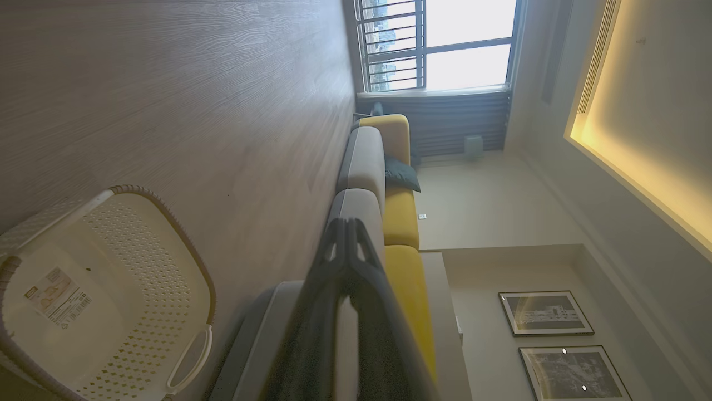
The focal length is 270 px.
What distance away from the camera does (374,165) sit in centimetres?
230.9

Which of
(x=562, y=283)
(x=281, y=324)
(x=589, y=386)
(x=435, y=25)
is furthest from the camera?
(x=435, y=25)

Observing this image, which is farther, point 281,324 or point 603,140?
point 603,140

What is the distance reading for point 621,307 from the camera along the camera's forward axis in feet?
6.899

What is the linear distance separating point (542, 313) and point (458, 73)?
2997mm

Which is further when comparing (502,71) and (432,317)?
(502,71)

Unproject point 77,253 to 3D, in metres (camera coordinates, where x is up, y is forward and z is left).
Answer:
(-0.091, 0.399, 0.421)

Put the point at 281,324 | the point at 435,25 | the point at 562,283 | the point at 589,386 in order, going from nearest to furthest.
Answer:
the point at 281,324, the point at 589,386, the point at 562,283, the point at 435,25

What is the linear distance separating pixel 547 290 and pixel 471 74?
108.85 inches

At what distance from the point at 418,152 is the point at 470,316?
2.375 meters

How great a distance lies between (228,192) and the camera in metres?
0.819

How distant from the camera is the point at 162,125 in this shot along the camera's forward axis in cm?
59.8

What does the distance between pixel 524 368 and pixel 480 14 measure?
3.743 metres

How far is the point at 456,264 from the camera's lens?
2745 millimetres

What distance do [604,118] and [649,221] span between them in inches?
46.27

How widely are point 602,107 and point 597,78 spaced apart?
300mm

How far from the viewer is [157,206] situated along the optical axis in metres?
0.402

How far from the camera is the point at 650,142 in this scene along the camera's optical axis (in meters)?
2.219

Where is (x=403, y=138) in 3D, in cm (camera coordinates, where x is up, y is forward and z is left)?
(62.3, 312.0, -56.5)

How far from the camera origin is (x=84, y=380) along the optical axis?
0.387m

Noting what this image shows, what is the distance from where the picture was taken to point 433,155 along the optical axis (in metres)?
4.058

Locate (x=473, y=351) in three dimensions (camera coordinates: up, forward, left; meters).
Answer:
(-1.273, 2.169, -0.969)

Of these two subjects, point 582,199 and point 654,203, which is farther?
point 582,199
